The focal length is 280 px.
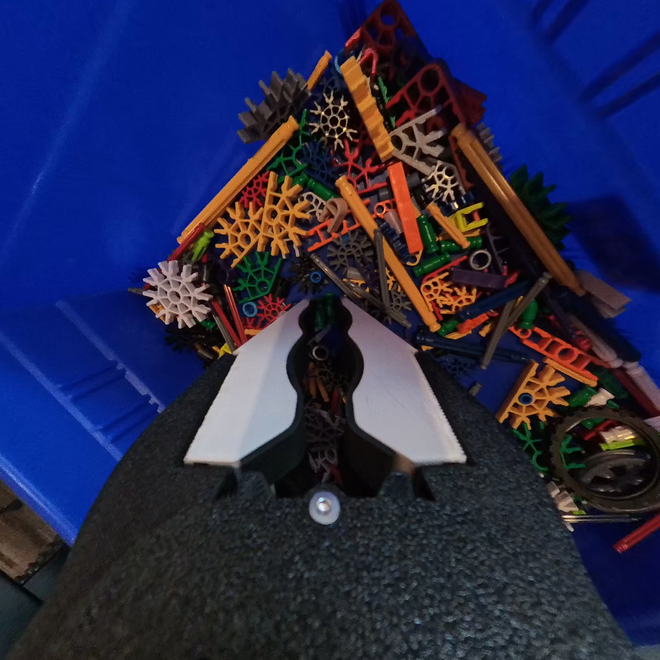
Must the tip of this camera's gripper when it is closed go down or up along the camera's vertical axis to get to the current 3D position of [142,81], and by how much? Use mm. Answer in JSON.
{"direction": "up", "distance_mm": 61}

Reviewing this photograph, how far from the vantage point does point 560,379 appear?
13.7cm

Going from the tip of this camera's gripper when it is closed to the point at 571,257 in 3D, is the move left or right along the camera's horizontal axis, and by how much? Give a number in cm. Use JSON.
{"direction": "right", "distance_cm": 10.5}

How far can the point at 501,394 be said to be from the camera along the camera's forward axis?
15.2 centimetres

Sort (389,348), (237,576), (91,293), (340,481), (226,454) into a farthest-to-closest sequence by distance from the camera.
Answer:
(340,481) > (91,293) > (389,348) > (226,454) > (237,576)

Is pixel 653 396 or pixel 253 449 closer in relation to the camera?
pixel 253 449

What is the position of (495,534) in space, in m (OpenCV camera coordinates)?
(0.030, 0.038, 0.051)

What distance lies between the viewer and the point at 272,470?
0.226 feet

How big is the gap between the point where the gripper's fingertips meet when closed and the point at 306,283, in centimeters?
1.7

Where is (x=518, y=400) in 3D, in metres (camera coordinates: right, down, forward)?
(0.099, 0.037, 0.145)

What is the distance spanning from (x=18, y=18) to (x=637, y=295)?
0.195 m

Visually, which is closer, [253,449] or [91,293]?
[253,449]

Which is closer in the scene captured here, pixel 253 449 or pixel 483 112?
pixel 253 449

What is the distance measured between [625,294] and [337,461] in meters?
0.159

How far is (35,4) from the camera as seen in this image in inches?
2.41

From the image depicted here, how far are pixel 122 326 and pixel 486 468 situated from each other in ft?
0.580

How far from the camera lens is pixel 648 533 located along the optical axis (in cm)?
13.3

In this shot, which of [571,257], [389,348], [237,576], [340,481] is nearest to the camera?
[237,576]

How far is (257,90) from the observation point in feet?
0.370

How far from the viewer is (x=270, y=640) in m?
0.037

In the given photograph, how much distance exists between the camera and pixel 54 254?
11.5 centimetres

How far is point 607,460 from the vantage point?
13.4 centimetres

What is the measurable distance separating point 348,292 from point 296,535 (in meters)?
0.115

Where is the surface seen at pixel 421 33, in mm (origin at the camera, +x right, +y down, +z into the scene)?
(35, -113, 106)

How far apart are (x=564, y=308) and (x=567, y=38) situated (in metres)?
0.091

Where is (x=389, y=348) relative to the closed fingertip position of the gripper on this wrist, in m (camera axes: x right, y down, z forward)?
(0.021, 0.022, -0.054)

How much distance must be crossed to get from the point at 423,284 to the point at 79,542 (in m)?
0.138
